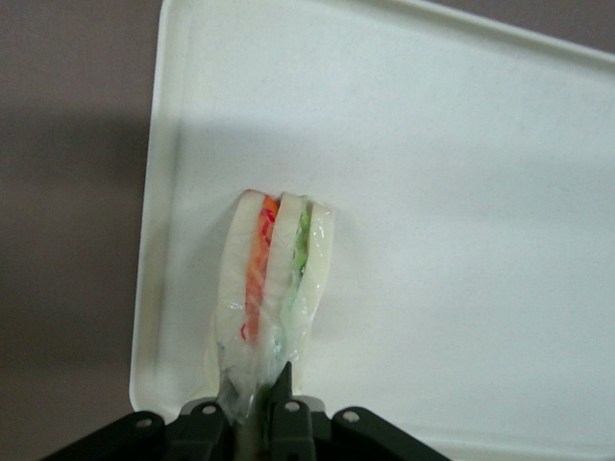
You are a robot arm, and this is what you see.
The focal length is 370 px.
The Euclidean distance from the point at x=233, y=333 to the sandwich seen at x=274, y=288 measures 24 mm.
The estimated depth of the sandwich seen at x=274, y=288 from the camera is 152 mm.
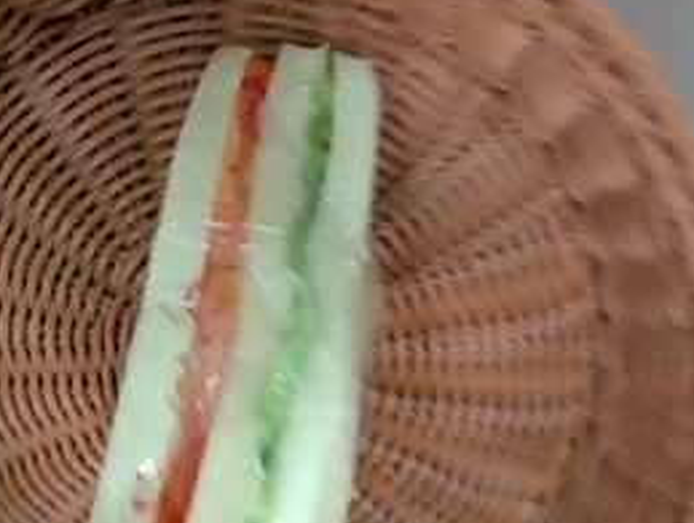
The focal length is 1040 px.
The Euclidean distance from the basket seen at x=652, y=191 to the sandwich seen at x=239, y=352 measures 107 mm.
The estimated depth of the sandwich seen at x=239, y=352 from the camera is 231 mm.
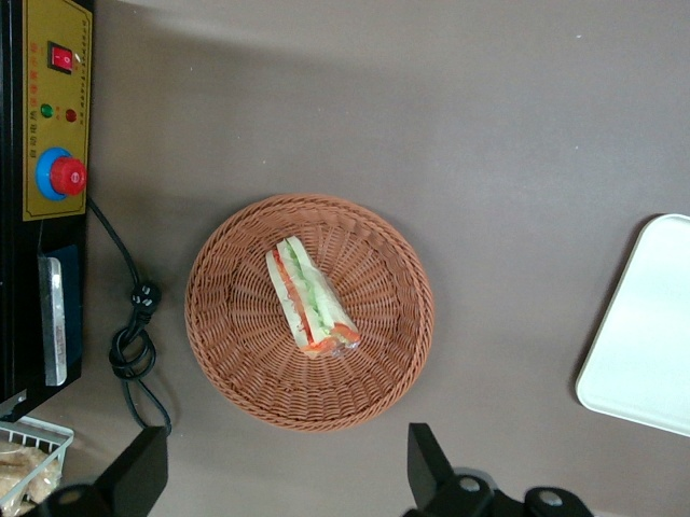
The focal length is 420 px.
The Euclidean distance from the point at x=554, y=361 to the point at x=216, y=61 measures 562 mm.
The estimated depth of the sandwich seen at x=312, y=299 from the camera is 439 mm.
